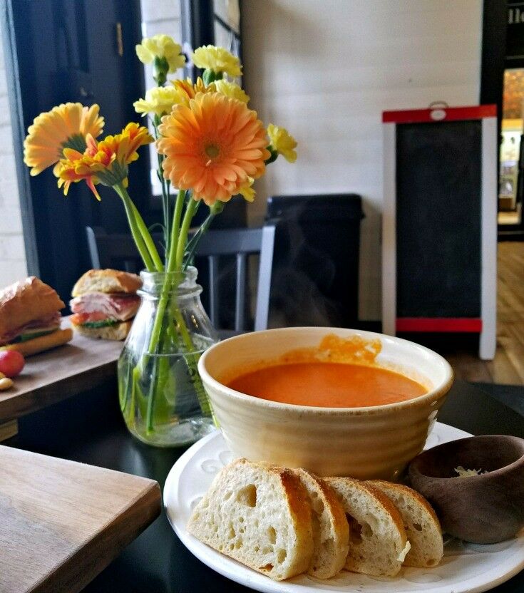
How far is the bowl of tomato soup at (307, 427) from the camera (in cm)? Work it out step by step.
Endpoints: (198, 368), (450, 389)
Physical size ≈ 27.3 cm
Apparent size = √((450 - 198)² + (389 - 368)²) = 253 px
Focal length ≈ 540 px
Distance from the camera = focal length · physical size / apparent size = 540 · 27.3 / 253 = 58.3 cm
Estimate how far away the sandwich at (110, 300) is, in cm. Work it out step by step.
Endpoints: (69, 303), (140, 303)
Physical size ≈ 15.0 cm
Apparent size = 140 - 69 = 71 px
Distance from the camera = focal length · physical size / apparent size = 540 · 15.0 / 71 = 114.1 cm
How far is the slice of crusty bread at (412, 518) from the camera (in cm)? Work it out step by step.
Endpoints: (395, 483), (431, 567)
Physical size ≈ 7.8 cm
Apparent size = √((431 - 395)² + (567 - 483)²) = 91 px
Distance from the camera = focal length · physical size / apparent size = 540 · 7.8 / 91 = 46.3 cm
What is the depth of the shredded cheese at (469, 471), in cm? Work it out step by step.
Endpoints: (454, 469), (486, 473)
Physical size ≈ 3.1 cm
Apparent size = √((486 - 454)² + (473 - 469)²) = 32 px
Distance from the camera = focal length · physical size / apparent size = 540 · 3.1 / 32 = 52.3 cm
